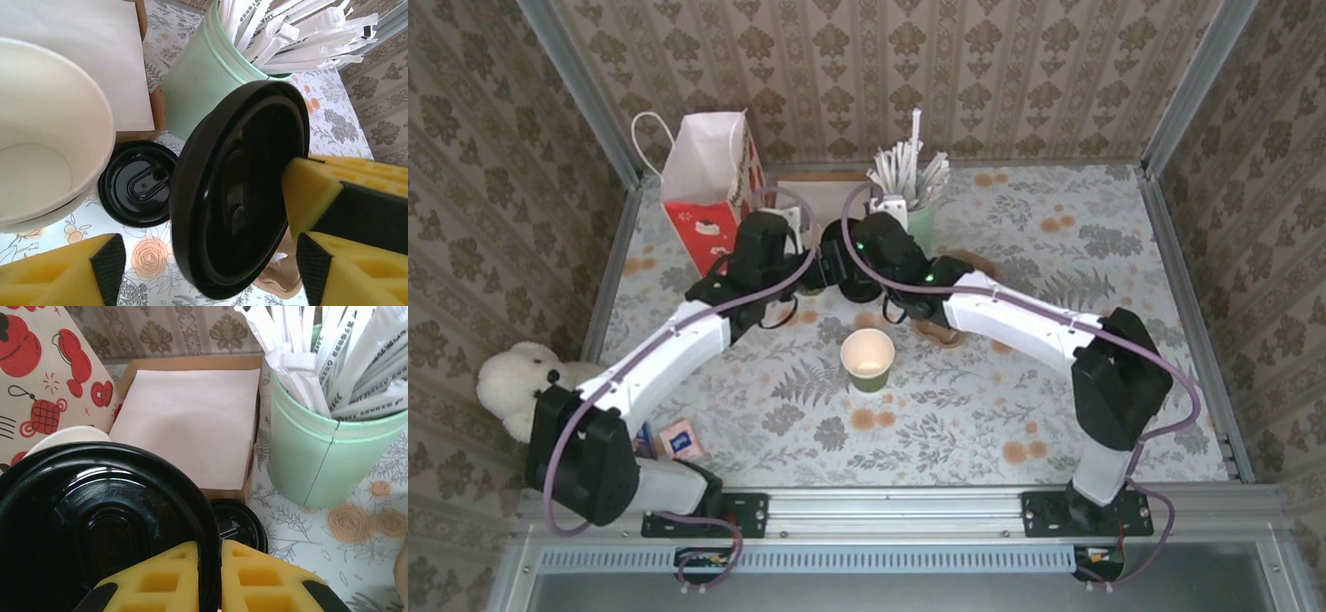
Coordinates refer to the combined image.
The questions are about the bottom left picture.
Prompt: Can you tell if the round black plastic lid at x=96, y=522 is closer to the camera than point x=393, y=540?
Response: yes

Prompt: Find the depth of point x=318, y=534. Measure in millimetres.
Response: 267

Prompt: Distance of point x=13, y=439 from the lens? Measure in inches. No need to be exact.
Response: 9

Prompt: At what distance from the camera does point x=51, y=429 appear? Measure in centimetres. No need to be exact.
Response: 27

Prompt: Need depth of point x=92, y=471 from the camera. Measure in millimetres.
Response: 93

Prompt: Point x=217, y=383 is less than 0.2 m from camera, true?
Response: no

